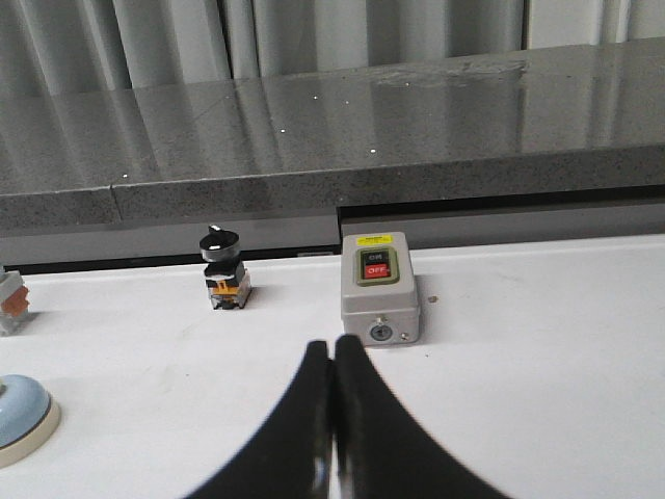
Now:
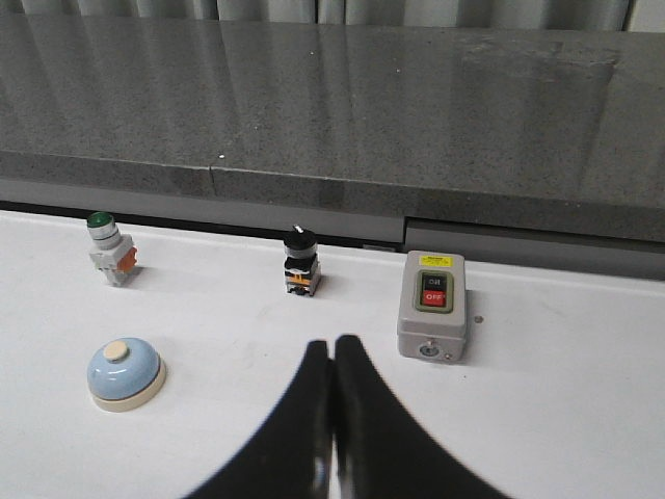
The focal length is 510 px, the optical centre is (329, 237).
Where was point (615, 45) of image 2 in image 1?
[519, 57]
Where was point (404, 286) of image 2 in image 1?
[342, 267]
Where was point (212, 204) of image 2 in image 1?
[121, 234]
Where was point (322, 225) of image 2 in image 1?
[248, 238]
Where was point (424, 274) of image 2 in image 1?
[363, 253]
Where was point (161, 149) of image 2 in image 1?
[56, 180]
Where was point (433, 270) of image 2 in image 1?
[373, 247]
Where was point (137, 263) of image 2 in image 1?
[31, 307]
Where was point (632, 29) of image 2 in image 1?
[531, 47]
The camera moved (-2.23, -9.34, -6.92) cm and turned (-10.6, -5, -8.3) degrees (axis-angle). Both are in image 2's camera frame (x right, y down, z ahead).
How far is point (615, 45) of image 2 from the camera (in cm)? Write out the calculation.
In image 1: (519, 57)
Lens distortion: small
Corrected for the turn = (519, 57) rotated by (10.6, 5, 8.3) degrees = (626, -30)
Shift in y = -30 - 45 = -75 px
Pixels from centre = -30 - 237 = -267 px
Depth = (focal length * move down - pixels from centre * move ahead) / shift = (510 * (-9.34) - (-267) * (-6.92)) / (-75) = (-4763.4 - 1847.64) / (-75) = -6611.04 / (-75) = 88.1 cm
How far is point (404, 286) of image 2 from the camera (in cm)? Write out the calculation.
In image 1: (342, 267)
Lens distortion: small
Corrected for the turn = (342, 267) rotated by (10.6, 5, 8.3) degrees = (389, 177)
Shift in y = 177 - 286 = -109 px
Pixels from centre = 177 - 237 = -60 px
Depth = (focal length * move down - pixels from centre * move ahead) / shift = (510 * (-9.34) - (-60) * (-6.92)) / (-109) = (-4763.4 - 415.2) / (-109) = -5178.6 / (-109) = 47.5 cm
